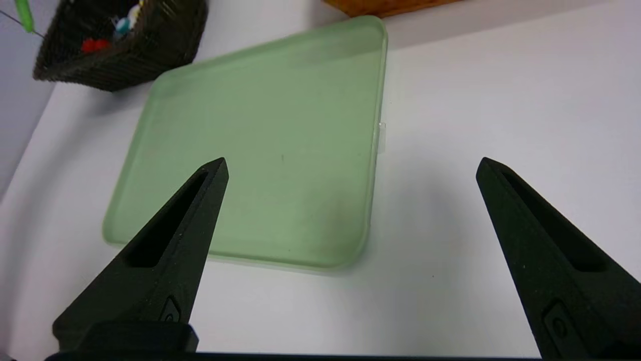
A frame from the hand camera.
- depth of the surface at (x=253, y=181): 35.3 cm
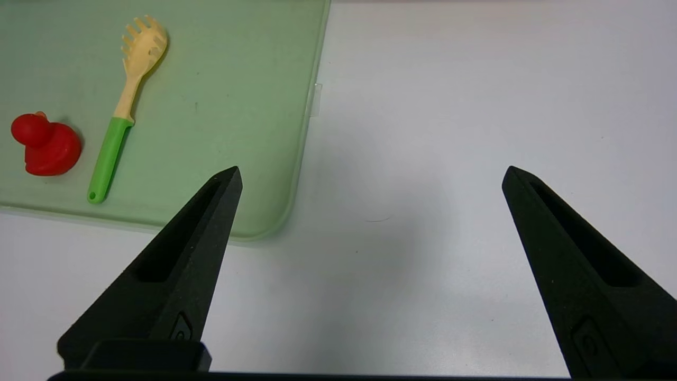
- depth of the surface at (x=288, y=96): 29.4 cm
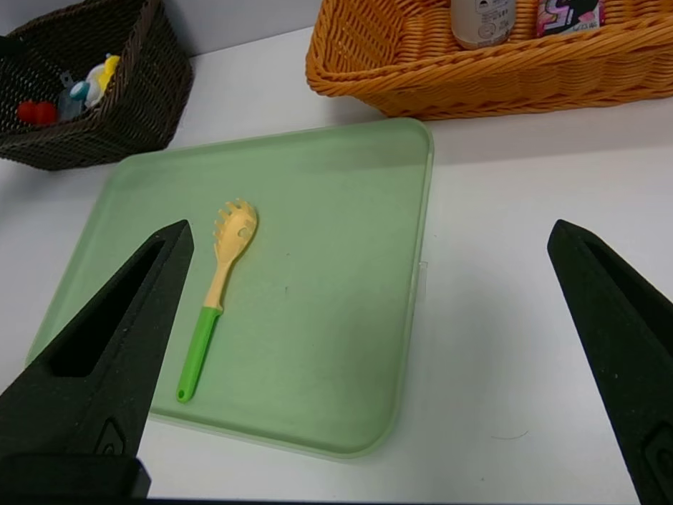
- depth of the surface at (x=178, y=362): 38.1 cm
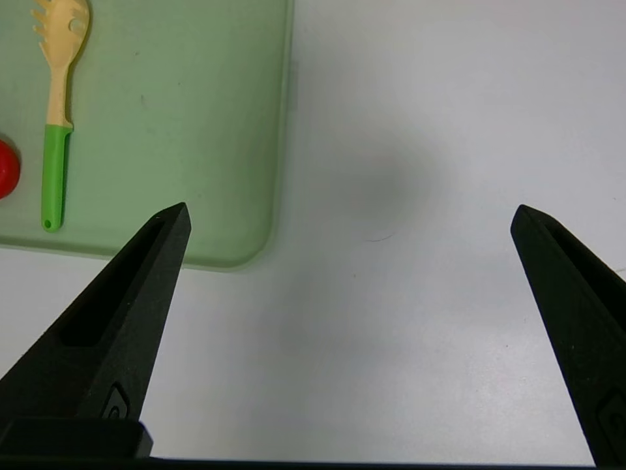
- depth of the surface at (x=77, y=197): 31.0 cm
